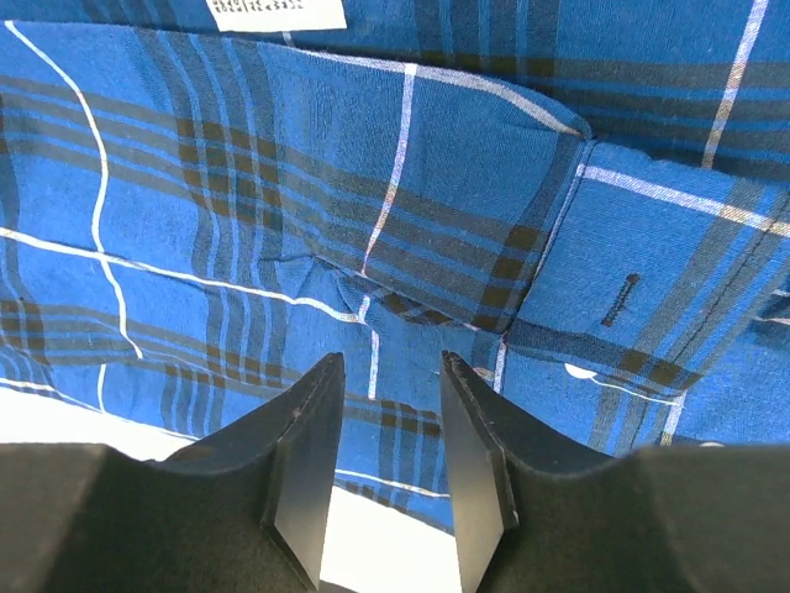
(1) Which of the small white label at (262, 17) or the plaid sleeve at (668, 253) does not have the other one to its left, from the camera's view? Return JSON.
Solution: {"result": "the small white label"}
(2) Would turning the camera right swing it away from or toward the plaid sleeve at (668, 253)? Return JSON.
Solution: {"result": "toward"}
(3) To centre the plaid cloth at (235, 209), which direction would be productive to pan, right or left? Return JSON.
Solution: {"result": "left"}
